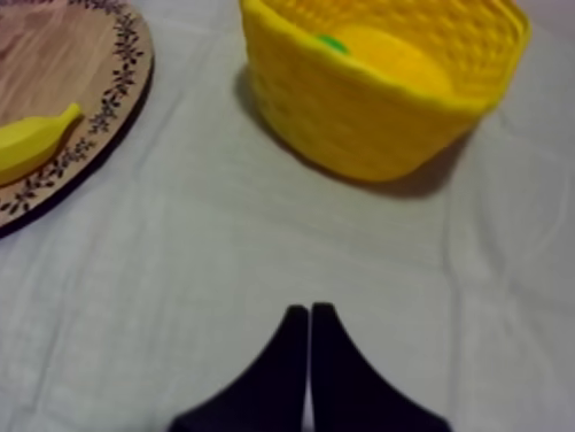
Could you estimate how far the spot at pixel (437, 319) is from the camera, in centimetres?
26.5 cm
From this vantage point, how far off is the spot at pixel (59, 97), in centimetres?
31.3 cm
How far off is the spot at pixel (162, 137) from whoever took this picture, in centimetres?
31.0 cm
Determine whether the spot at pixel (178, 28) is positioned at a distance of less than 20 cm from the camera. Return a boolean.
false
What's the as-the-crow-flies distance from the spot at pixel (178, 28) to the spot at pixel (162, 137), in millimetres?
137 mm
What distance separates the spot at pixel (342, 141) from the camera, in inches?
10.7 in
